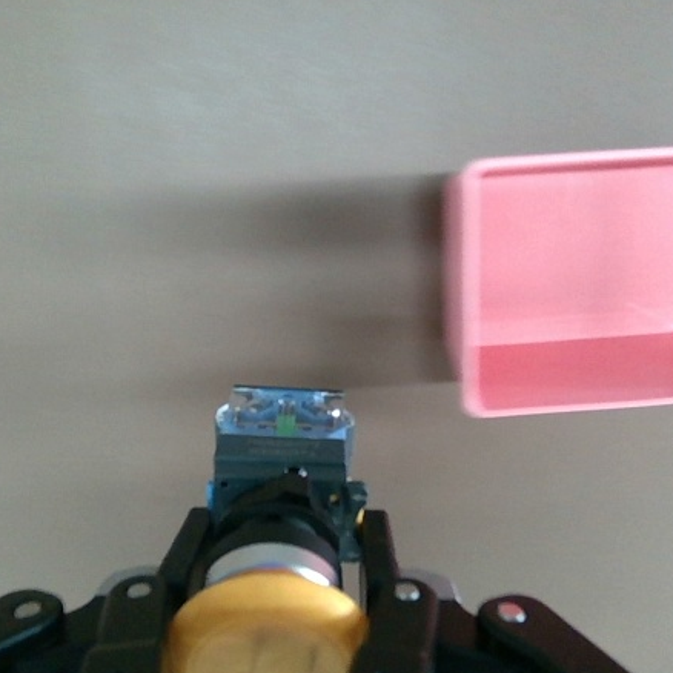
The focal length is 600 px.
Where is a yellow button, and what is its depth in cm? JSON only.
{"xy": [268, 633], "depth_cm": 10.1}
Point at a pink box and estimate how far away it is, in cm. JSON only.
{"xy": [619, 277], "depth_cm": 31.6}
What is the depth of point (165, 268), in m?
0.31
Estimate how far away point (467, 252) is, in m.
0.30
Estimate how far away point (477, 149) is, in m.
0.30
